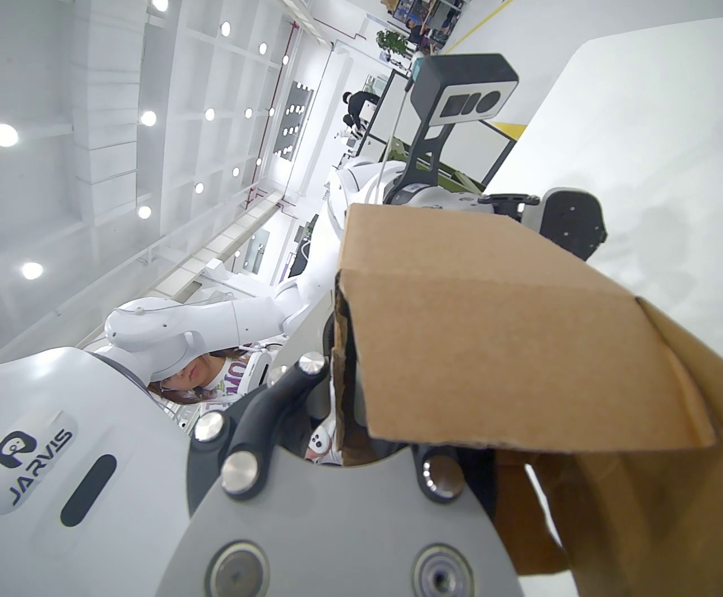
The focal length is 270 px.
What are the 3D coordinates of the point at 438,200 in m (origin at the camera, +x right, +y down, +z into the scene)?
(0.072, -0.068, 0.226)

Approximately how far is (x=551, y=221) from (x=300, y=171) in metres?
6.366

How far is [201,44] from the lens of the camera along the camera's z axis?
3859 mm

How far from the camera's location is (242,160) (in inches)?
235.02

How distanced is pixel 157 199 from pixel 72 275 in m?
1.747

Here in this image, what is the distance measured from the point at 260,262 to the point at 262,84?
12.166 feet

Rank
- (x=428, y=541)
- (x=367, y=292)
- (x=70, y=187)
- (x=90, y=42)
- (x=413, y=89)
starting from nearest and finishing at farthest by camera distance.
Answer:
1. (x=428, y=541)
2. (x=367, y=292)
3. (x=413, y=89)
4. (x=90, y=42)
5. (x=70, y=187)

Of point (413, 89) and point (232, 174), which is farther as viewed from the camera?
point (232, 174)

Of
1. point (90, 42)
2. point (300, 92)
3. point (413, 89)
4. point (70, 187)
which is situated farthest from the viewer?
point (300, 92)

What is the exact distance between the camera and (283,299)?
1.639 feet

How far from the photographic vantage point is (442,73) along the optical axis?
6.52 inches

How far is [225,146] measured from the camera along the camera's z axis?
17.762 feet

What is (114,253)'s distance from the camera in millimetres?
4169

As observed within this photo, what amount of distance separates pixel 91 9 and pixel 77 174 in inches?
73.77

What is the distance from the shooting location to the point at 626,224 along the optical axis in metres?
0.240

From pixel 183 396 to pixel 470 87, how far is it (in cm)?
95.9

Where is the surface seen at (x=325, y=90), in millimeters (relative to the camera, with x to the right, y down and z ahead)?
(-567, -3964, 5515)

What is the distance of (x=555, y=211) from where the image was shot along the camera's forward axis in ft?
0.598

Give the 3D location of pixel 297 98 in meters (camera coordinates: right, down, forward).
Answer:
(-1.202, -4.005, 5.804)

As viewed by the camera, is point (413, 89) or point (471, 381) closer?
point (471, 381)

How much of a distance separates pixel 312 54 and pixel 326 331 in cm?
726.6

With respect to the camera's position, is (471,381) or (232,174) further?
(232,174)

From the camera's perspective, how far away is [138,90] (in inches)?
133.33
